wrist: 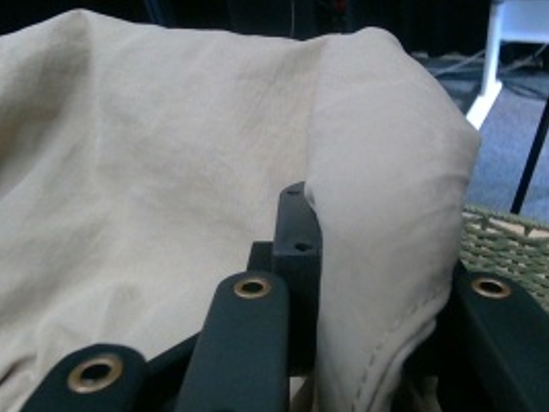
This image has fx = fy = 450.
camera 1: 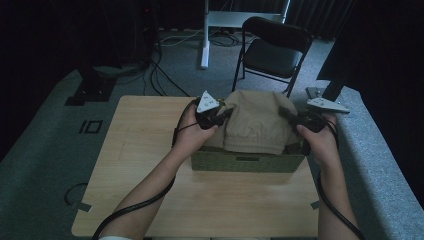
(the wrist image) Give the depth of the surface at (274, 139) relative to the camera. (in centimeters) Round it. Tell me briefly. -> The surface at (274, 139) sits about 14 centimeters away.
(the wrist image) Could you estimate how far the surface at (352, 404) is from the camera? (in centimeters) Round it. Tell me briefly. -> Looks like 7 centimeters.
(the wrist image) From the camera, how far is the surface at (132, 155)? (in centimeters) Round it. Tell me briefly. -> The camera is 16 centimeters from the surface at (132, 155).
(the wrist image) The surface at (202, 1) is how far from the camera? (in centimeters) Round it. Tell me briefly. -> 186 centimeters.
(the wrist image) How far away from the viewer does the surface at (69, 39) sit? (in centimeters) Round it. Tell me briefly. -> Roughly 16 centimeters.
